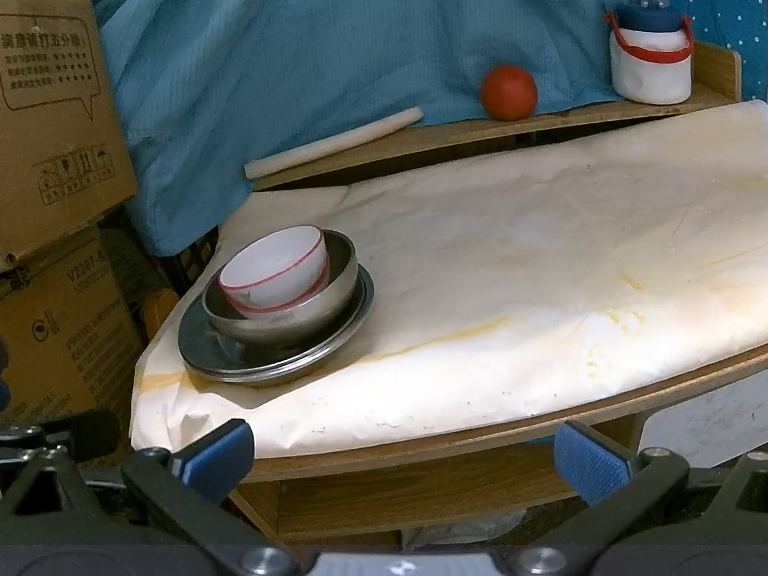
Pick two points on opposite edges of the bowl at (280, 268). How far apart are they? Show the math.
Actual size ≈ 8.1 cm
Edges: (225, 295), (325, 249)
Apparent size = √((325 - 225)² + (295 - 249)²) = 110 px
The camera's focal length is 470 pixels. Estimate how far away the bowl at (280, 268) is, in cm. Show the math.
Distance = focal length × actual size / apparent size = 470 × 8.1 / 110 = 34.6 cm
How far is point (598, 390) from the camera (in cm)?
27.6
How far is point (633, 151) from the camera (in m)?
0.526
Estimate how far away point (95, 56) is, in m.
0.280
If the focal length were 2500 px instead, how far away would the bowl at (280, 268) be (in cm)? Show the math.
Distance = focal length × actual size / apparent size = 2500 × 8.1 / 110 = 184.1 cm
